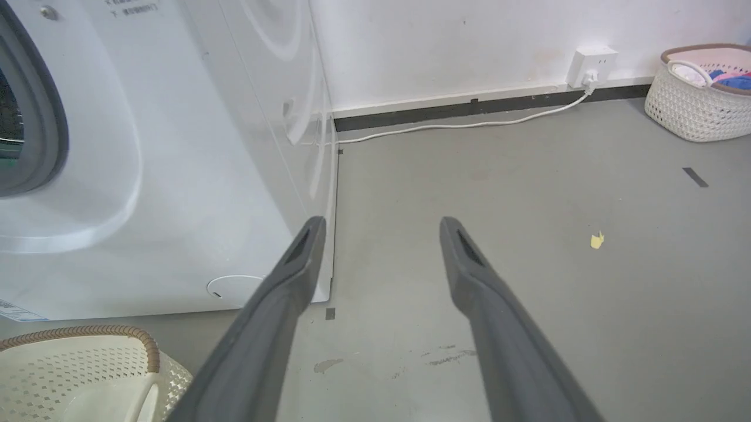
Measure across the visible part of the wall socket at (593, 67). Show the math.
True size ≈ 11.3 cm
Edges: (570, 67), (614, 67)
Apparent size = 614 − 570 = 44 px
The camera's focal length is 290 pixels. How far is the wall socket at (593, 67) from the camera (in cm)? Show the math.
Depth = focal length × true size / apparent size = 290 × 11.3 / 44 = 74.5 cm
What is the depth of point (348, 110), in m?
0.799
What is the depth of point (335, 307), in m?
0.501
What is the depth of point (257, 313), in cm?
6.9
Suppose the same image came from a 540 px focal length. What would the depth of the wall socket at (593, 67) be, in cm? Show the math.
Depth = focal length × true size / apparent size = 540 × 11.3 / 44 = 138.7 cm
